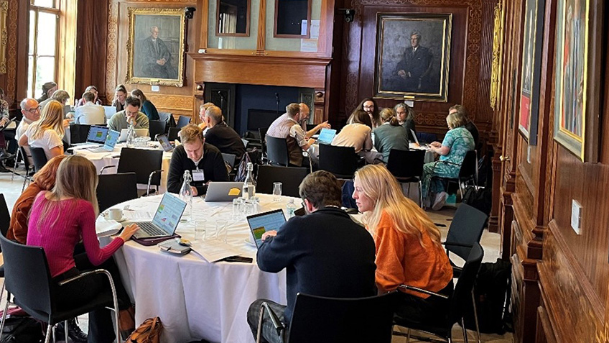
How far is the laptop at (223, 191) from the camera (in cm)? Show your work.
Endpoints: (206, 192), (241, 191)
Physical size: about 24.2 cm
Size in pixels = sqrt((241 - 206)^2 + (192 - 191)^2) = 35 px
Focal length: about 780 px
Distance from the camera = focal length * physical size / size in pixels = 780 * 24.2 / 35 = 539.3 cm
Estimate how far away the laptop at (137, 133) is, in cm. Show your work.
Endpoints: (118, 137), (149, 134)
Physical size: about 37.2 cm
Size in pixels = sqrt((149 - 118)^2 + (137 - 134)^2) = 31 px
Distance from the camera = focal length * physical size / size in pixels = 780 * 37.2 / 31 = 936.0 cm
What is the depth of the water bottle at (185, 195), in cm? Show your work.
Endpoints: (188, 170), (183, 219)
Physical size: about 33.5 cm
Size in pixels = sqrt((188 - 183)^2 + (219 - 170)^2) = 49 px
Distance from the camera = focal length * physical size / size in pixels = 780 * 33.5 / 49 = 533.3 cm
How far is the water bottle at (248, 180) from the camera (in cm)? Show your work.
Endpoints: (251, 162), (247, 200)
Physical size: about 25.9 cm
Size in pixels = sqrt((251 - 247)^2 + (200 - 162)^2) = 38 px
Distance from the camera = focal length * physical size / size in pixels = 780 * 25.9 / 38 = 531.6 cm
